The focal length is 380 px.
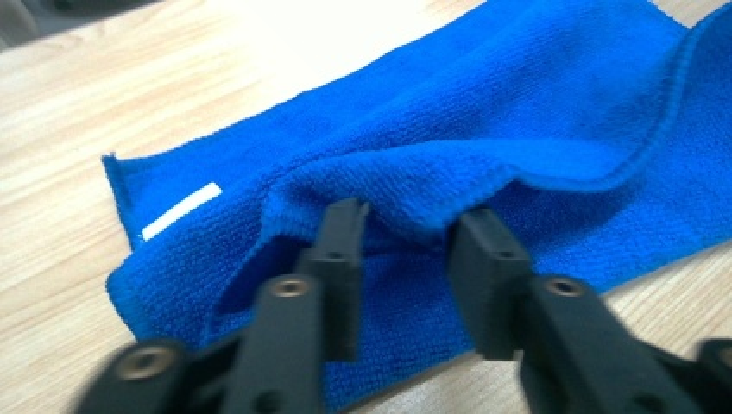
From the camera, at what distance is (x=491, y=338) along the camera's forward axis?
0.075m

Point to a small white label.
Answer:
(182,211)

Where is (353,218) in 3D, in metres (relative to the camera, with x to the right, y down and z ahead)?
(-0.003, 0.003, 0.089)

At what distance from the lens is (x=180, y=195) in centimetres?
15.5

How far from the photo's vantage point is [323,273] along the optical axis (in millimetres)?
73

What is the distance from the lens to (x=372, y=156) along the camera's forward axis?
0.098 metres

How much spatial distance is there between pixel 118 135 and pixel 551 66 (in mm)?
210

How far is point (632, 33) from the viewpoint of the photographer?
0.201 metres

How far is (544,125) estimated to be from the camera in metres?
0.165

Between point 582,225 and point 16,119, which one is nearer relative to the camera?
point 582,225

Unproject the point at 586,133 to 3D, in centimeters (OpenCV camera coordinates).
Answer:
(9.5, -3.2, 16.1)

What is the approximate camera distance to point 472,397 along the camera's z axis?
11.0 centimetres

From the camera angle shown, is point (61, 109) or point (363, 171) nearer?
point (363, 171)

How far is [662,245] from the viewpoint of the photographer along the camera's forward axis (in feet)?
0.429

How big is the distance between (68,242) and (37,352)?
0.043 metres

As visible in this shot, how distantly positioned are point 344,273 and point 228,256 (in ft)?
0.132

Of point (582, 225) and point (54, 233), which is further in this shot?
point (54, 233)

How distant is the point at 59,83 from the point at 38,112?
2.4 centimetres
